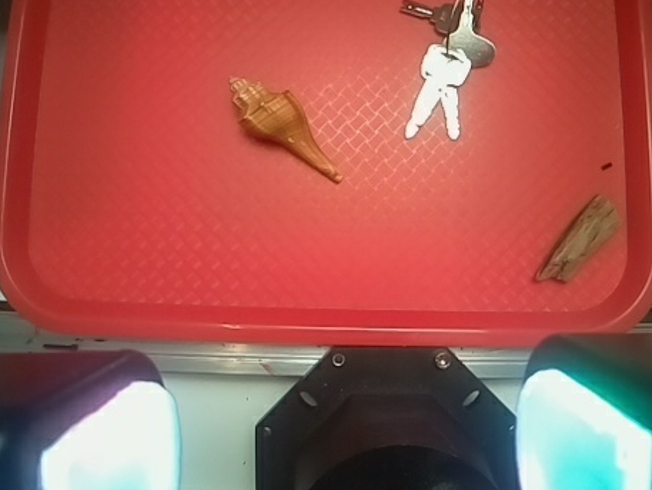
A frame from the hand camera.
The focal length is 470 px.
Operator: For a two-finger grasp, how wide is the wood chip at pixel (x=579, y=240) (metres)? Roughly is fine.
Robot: 0.02 metres
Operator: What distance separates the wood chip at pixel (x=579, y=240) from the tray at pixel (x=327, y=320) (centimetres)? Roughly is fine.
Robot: 16 centimetres
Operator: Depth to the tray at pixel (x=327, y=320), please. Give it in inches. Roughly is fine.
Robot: 11 inches
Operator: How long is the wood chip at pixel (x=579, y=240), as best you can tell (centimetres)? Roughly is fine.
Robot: 6 centimetres
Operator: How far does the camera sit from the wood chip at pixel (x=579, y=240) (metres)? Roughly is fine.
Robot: 0.29 metres
